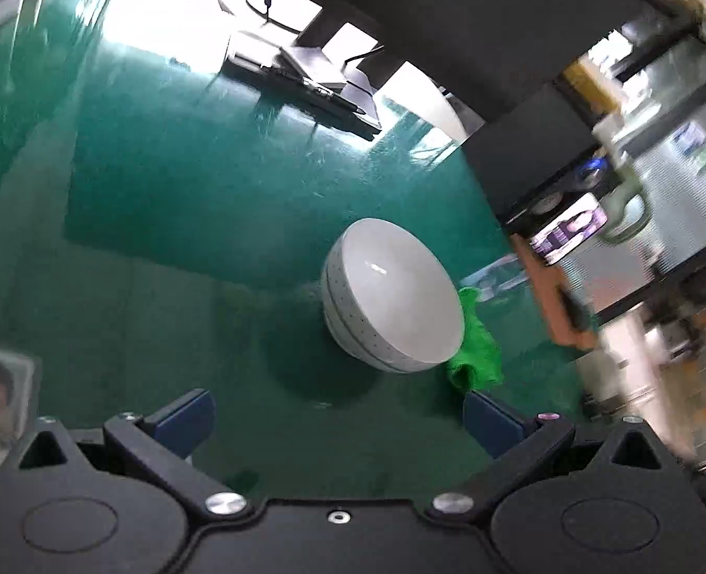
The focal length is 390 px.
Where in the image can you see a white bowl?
(394,298)

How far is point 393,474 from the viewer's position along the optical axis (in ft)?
0.782

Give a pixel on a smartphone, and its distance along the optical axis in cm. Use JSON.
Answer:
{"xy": [569, 233], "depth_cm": 61.5}

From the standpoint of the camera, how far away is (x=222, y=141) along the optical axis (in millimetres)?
290

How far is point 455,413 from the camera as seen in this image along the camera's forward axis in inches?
12.27

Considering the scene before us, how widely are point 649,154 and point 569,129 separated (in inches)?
54.09

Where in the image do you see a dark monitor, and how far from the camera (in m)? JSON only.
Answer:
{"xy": [438, 6], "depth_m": 0.355}

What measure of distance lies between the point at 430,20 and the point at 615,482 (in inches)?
18.65

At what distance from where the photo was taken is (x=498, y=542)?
1.86 inches

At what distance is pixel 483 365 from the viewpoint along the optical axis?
335mm

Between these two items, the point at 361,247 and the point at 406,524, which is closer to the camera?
the point at 406,524

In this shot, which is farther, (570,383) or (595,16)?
(570,383)

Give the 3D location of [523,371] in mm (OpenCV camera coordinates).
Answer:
(208, 101, 433)

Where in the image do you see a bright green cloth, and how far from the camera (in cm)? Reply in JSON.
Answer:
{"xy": [477, 345], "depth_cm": 35.2}

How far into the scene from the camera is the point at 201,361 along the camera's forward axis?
0.638 feet

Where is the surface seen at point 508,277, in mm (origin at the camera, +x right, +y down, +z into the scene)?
(228, -14, 539)

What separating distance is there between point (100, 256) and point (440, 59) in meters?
0.441

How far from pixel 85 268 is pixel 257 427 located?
128mm

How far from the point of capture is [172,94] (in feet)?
0.913

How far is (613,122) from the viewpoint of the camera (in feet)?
1.609

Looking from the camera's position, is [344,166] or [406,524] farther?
[344,166]
